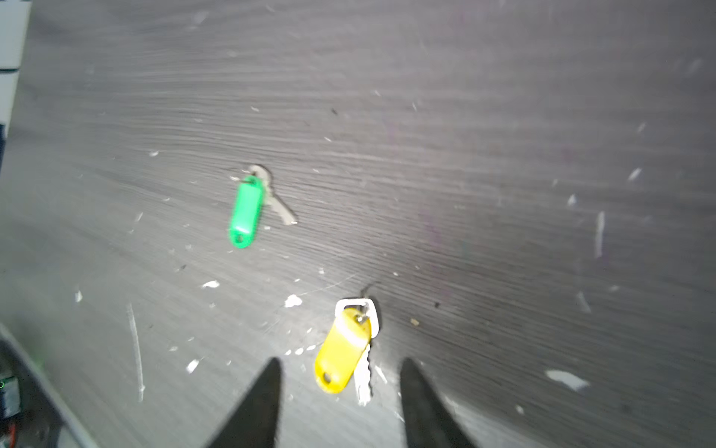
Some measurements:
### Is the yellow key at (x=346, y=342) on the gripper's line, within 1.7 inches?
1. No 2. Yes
2.

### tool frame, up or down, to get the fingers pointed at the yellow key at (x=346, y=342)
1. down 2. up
1.

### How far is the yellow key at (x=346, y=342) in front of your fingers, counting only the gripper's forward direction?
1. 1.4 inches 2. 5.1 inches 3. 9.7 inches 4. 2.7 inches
1.

